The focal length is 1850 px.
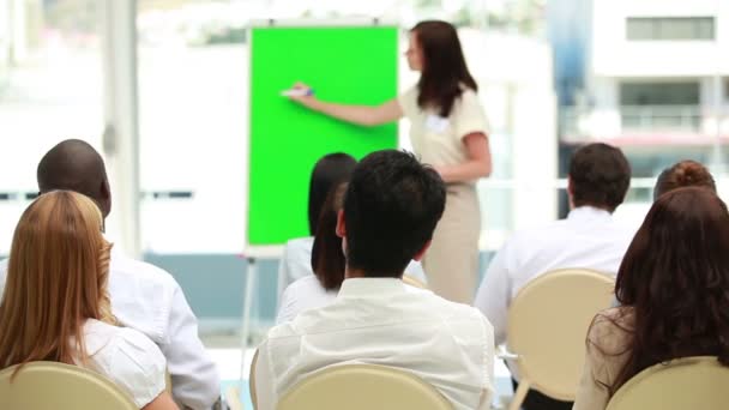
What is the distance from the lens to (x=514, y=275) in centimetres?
576

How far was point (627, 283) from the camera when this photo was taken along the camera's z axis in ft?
11.2

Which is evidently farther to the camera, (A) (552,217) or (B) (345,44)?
(A) (552,217)

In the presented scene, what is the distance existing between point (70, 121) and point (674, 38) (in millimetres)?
3312

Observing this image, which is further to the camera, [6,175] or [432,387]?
[6,175]

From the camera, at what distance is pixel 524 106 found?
1006 centimetres

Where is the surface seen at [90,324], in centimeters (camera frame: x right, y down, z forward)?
(-51, 22, 346)

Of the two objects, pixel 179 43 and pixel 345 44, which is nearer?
pixel 345 44

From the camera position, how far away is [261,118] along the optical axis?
838 cm

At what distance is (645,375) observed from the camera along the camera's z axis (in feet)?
10.5

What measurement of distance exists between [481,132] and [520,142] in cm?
271

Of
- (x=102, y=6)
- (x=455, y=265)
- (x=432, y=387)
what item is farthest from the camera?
(x=102, y=6)

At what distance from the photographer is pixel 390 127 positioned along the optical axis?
27.1ft

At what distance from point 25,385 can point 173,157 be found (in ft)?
22.7

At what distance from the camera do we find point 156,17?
999 centimetres

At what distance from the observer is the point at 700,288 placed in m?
3.33

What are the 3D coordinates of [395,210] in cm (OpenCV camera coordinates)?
(5, 1, 325)

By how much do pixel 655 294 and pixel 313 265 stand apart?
4.26ft

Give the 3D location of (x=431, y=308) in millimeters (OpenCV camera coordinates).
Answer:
(117, 183, 3252)

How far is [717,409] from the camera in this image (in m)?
3.22

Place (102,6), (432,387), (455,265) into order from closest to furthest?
(432,387)
(455,265)
(102,6)

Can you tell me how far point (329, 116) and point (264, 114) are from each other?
0.30m

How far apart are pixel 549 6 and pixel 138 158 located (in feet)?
7.81
